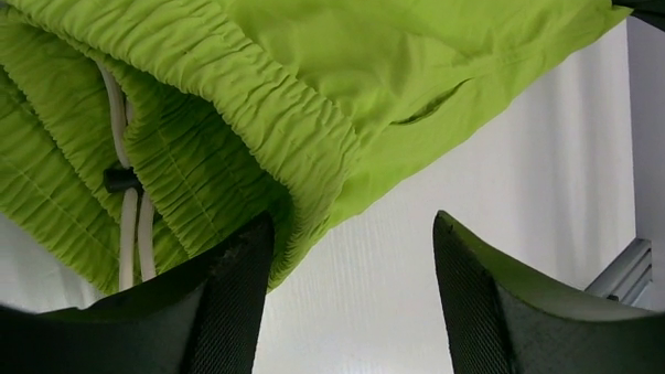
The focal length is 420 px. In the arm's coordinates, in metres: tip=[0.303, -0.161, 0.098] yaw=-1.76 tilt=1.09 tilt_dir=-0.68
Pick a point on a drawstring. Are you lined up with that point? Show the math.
Drawstring: pixel (121, 110)
Where the gripper would land if lowered straight down: (230, 201)
Offset right in the picture ~ -0.058 m
Offset up in the picture ~ 0.038 m
Picture right, in the arm's axes = (cos(yaw), sin(yaw)) = (cos(-1.76), sin(-1.76)) = (-0.188, -0.982)
Picture up, in the arm's axes = (-sin(yaw), cos(yaw)) = (0.982, -0.188)
Move = offset right * picture right + offset up * picture up = -0.058 * (-0.188, -0.982) + 0.038 * (0.982, -0.188) = (0.048, 0.050) m
Goal = tip + move = (0.303, -0.161) + (0.048, 0.050) = (0.351, -0.111) m
Length of the move = sqrt(0.048**2 + 0.050**2) = 0.069 m
Lined up (within 0.02 m)? 0.069 >= 0.02, so no
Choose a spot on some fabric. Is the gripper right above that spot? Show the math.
Fabric: pixel (270, 110)
Where the gripper would land if lowered straight down: (230, 201)
Offset right in the picture ~ -0.028 m (measured in the arm's xy plane; from this camera angle, the point appears right of the landing spot)
Offset up in the picture ~ 0.034 m
Picture right, in the arm's axes = (cos(yaw), sin(yaw)) = (cos(-1.76), sin(-1.76)) = (-0.188, -0.982)
Picture up, in the arm's axes = (-sin(yaw), cos(yaw)) = (0.982, -0.188)
Move = offset right * picture right + offset up * picture up = -0.028 * (-0.188, -0.982) + 0.034 * (0.982, -0.188) = (0.039, 0.021) m
Goal = tip + move = (0.303, -0.161) + (0.039, 0.021) = (0.342, -0.140) m
Length of the move = sqrt(0.039**2 + 0.021**2) = 0.044 m
Lined up (within 0.02 m)? 0.044 >= 0.02, so no
